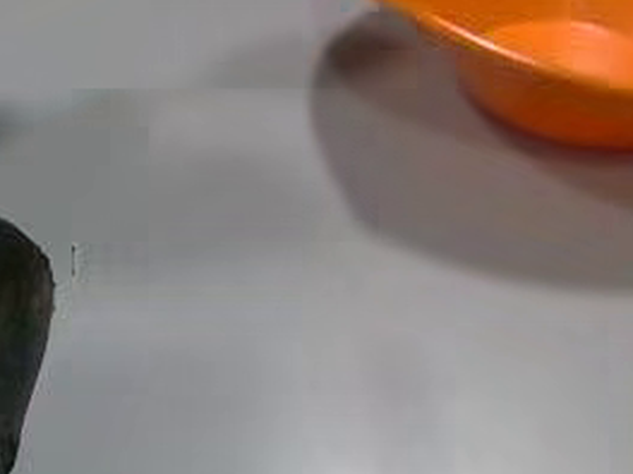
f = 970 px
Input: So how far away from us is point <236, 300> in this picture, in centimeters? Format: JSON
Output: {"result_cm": 27.1}
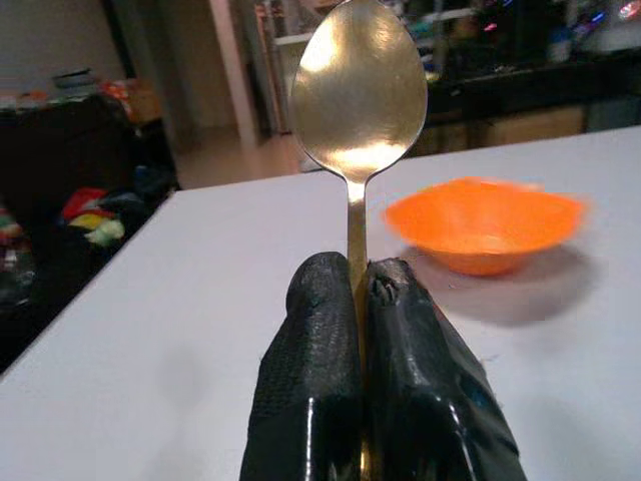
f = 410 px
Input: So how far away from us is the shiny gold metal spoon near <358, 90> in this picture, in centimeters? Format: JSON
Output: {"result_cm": 12.1}
